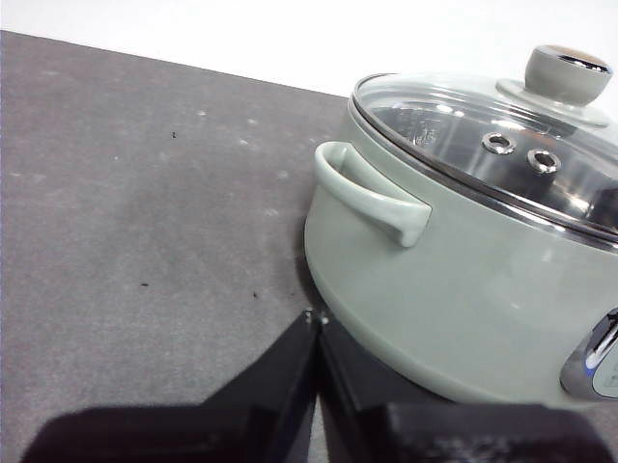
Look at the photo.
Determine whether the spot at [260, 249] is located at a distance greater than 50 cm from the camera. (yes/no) No
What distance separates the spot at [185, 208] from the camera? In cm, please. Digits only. 38.1
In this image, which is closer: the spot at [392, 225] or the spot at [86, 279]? spot at [392, 225]
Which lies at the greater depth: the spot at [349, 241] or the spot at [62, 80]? spot at [62, 80]
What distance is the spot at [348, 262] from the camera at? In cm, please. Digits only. 27.6
